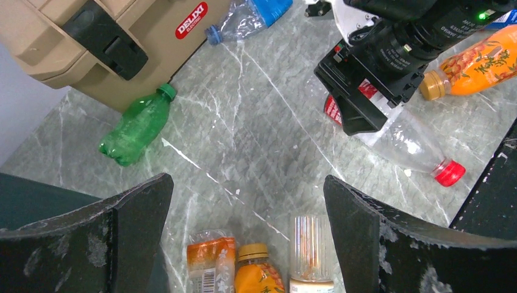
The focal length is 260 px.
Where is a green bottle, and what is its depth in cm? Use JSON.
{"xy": [124, 143], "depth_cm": 41.8}
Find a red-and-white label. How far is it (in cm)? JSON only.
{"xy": [192, 19], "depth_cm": 45.2}
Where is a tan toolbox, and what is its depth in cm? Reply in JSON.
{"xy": [108, 47], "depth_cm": 34.5}
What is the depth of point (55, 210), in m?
0.246
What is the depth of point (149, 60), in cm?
43.1
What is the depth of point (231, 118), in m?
0.449
